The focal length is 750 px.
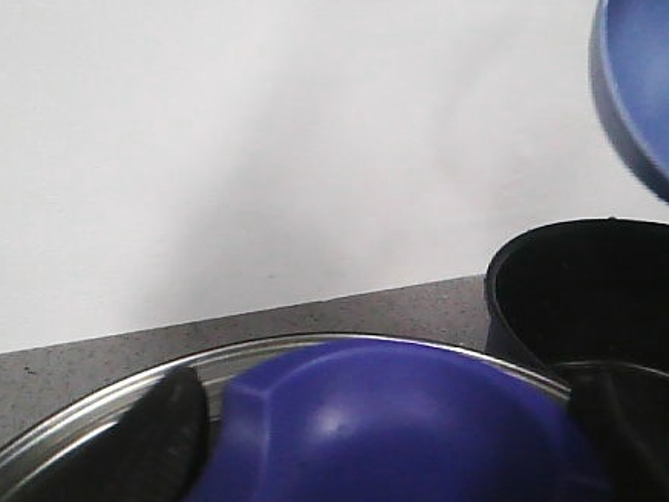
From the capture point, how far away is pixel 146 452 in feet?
0.271

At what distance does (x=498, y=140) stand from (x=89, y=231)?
0.943 ft

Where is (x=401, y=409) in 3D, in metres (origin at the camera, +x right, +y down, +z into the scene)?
(0.009, 0.022, 0.104)

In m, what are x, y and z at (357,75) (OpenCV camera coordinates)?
(0.015, -0.113, 0.480)

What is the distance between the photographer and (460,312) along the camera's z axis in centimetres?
55.9

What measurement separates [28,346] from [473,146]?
32.3 centimetres

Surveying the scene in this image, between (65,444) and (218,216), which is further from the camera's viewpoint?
(218,216)

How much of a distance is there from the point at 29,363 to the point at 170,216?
0.391ft

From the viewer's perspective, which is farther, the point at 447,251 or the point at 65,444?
the point at 447,251

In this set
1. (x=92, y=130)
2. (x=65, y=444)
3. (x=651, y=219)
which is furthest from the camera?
(x=651, y=219)

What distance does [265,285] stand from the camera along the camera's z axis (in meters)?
0.532

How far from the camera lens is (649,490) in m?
0.079

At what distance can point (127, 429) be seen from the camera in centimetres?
8.6

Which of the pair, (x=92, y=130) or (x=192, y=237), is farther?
(x=192, y=237)

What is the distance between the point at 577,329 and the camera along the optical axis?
0.400 meters

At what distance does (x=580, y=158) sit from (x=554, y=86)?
7.2 cm

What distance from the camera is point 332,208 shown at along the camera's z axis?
52.3cm

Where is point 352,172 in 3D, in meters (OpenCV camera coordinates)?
(0.013, -0.054, 0.514)

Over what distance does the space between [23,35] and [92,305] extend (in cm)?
17.0

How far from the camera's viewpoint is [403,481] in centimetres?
9.9

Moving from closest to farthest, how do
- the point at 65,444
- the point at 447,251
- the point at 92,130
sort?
the point at 65,444
the point at 92,130
the point at 447,251

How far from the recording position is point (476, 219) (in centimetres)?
57.6

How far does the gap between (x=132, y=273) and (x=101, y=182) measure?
65mm
